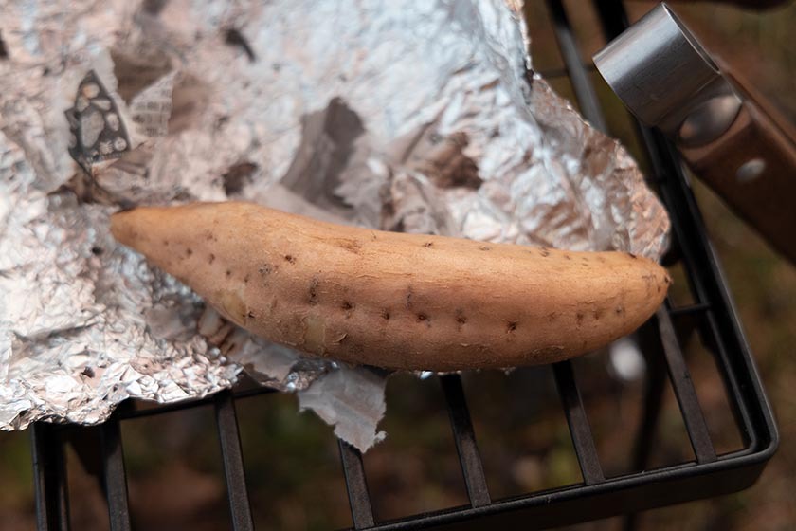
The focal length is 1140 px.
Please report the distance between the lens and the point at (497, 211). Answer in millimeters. Roughly 427 mm.
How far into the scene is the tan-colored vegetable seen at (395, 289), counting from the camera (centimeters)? Somewhere near 36.5 cm.
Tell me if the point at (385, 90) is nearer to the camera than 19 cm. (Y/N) N.
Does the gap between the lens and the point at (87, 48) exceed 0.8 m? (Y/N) N.
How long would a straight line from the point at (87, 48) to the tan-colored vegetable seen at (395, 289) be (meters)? They're about 0.159 m apart.
